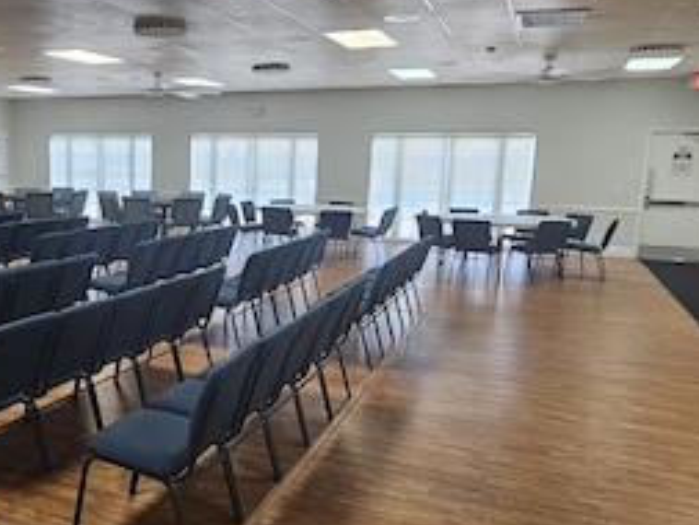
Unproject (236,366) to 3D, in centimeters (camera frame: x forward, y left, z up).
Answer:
(288, 44, -40)

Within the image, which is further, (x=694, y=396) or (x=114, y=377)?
(x=694, y=396)

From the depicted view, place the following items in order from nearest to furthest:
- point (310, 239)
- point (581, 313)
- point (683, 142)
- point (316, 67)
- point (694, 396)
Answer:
point (694, 396), point (310, 239), point (581, 313), point (316, 67), point (683, 142)

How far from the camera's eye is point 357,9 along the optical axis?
24.2 feet

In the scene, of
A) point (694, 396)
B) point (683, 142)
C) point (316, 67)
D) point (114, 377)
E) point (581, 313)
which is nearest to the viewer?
point (114, 377)

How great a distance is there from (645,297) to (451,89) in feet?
19.8

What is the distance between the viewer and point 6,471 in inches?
133

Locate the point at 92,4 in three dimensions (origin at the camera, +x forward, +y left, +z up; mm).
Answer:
(6582, 2343, 2391)

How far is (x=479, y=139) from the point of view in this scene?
15127 mm

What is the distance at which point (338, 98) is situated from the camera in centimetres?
1539

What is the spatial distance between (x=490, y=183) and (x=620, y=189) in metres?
2.05

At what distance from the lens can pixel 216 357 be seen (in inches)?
231

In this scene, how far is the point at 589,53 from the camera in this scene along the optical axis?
11010 millimetres

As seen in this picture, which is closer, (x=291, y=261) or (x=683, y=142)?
(x=291, y=261)

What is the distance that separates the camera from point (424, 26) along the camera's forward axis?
843cm

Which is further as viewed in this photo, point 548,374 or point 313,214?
point 313,214

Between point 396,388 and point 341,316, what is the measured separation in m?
1.17

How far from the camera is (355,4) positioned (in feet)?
23.3

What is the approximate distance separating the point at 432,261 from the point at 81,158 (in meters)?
9.19

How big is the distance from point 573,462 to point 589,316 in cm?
460

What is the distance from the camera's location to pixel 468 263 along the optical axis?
12691mm

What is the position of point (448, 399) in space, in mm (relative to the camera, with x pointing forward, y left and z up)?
(5330, -602, -915)

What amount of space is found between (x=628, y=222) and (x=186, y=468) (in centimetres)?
1308
